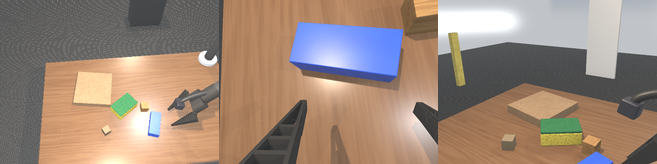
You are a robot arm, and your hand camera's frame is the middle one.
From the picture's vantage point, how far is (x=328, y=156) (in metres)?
0.146

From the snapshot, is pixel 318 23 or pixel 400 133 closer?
pixel 400 133

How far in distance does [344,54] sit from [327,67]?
0.020 metres

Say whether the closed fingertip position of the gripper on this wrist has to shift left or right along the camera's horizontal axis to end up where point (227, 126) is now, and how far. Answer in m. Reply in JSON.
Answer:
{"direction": "left", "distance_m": 0.143}

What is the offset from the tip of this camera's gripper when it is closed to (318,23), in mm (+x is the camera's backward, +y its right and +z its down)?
(-78, -34, -88)

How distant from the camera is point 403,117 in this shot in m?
0.139

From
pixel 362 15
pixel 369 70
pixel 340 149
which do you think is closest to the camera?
pixel 369 70

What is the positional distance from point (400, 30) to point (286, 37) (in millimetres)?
128

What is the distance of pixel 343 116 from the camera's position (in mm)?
150

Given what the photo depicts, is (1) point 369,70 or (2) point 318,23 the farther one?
(2) point 318,23

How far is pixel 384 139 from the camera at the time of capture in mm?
139

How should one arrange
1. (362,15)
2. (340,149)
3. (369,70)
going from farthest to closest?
1. (362,15)
2. (340,149)
3. (369,70)

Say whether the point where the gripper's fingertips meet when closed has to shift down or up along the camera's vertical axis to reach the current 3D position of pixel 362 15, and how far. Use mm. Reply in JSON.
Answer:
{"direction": "up", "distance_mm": 93}

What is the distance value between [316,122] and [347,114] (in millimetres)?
34

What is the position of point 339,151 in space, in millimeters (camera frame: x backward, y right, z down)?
(-145, 11, 69)

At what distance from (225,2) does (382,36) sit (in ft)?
0.755

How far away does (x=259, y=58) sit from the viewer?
18.4 centimetres

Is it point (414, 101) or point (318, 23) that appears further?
point (318, 23)

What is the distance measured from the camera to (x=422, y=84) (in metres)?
0.141

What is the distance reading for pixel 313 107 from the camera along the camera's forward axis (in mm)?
159

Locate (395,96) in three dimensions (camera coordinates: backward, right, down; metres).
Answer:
(-0.144, 0.066, 0.015)

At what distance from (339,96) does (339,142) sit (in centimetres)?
4.6

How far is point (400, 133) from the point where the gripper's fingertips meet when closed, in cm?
6.9

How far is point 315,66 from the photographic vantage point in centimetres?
14.2

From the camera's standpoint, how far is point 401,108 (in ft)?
0.463

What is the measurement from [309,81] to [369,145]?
3.58 inches

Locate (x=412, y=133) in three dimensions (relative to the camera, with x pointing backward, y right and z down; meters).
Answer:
(-0.136, 0.079, 0.048)
